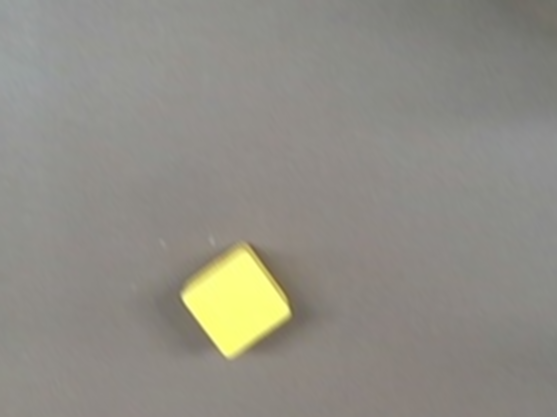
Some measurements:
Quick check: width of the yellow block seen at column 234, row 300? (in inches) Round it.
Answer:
2 inches
